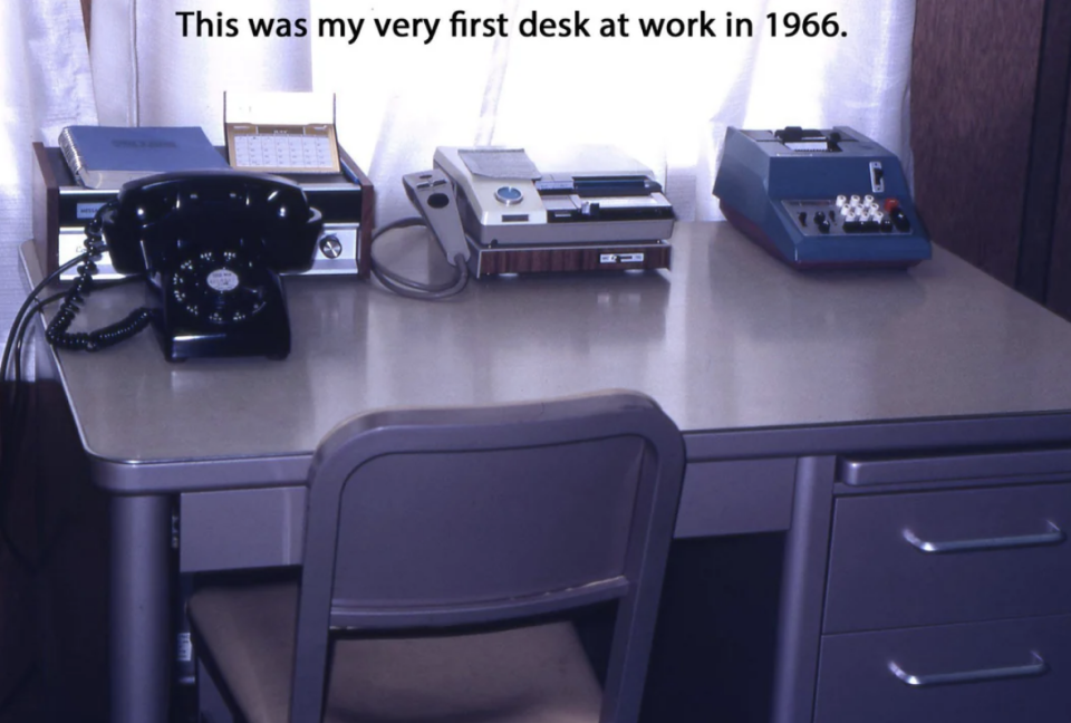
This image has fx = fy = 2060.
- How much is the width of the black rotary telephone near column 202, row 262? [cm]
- Looks like 18.9 cm.
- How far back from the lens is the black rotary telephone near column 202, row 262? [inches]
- The camera is 81.8 in from the black rotary telephone near column 202, row 262.
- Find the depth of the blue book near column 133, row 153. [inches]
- The depth is 88.4 in.
